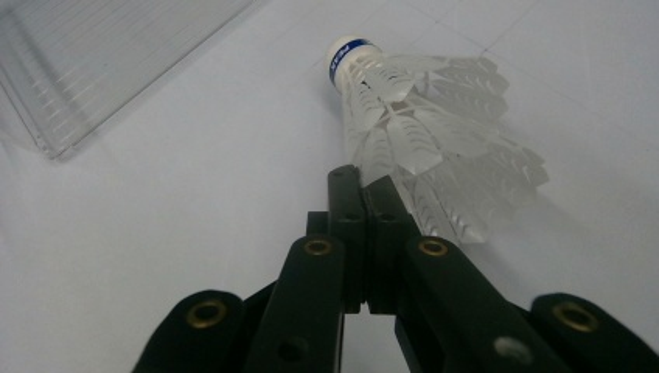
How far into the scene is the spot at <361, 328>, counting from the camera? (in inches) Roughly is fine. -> Approximately 5 in
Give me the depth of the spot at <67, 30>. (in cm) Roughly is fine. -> Approximately 22 cm
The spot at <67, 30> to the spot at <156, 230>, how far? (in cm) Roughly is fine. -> Approximately 16 cm
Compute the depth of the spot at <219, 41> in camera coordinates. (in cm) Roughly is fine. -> Approximately 20 cm
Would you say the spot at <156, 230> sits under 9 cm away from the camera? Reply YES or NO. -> NO
